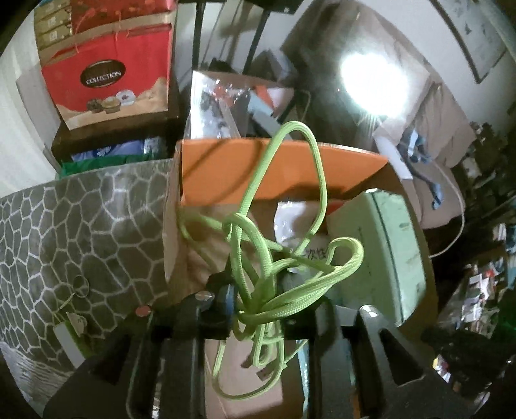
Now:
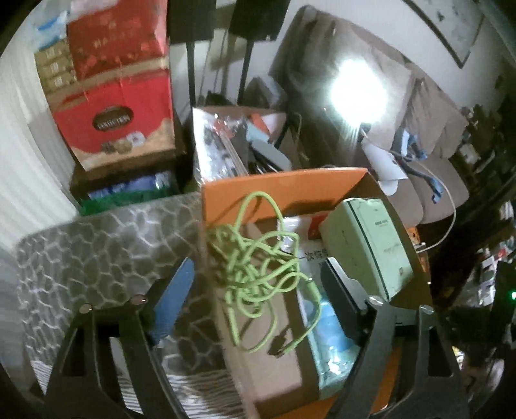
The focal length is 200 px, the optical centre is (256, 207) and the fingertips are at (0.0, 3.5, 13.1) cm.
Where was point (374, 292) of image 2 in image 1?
[387, 311]
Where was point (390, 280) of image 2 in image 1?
[407, 297]
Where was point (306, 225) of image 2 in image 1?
[311, 214]
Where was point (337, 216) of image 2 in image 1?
[355, 209]
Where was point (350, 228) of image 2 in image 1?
[371, 226]
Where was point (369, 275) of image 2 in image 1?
[386, 289]
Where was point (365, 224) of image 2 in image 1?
[388, 224]
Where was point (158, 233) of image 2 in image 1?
[125, 204]
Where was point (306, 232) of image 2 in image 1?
[309, 223]
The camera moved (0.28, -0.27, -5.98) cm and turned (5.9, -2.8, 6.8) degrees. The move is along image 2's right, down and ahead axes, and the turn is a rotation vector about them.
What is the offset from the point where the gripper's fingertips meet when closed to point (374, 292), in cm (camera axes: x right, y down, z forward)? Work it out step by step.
Same point in image 1: (387, 311)
Lens distortion: too large to triangulate
Estimated depth ≈ 17.0 cm
Right of the camera ≈ 12.5 cm
Down from the camera ≈ 8.9 cm
Offset = (right, down, depth) - fingertips = (12.5, 8.9, 17.0) - (0.0, 3.5, 13.1) = (12.5, 5.4, 3.9) cm
Between the fingers? no
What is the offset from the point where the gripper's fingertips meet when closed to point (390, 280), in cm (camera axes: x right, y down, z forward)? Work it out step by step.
Same point in image 1: (407, 297)
Lens distortion: too large to triangulate
Estimated depth ≈ 16.7 cm
Right of the camera ≈ 14.3 cm
Down from the camera ≈ 7.7 cm
Offset = (right, down, depth) - fingertips = (14.3, 7.7, 16.7) - (0.0, 3.5, 13.1) = (14.3, 4.2, 3.6) cm
Between the fingers? no
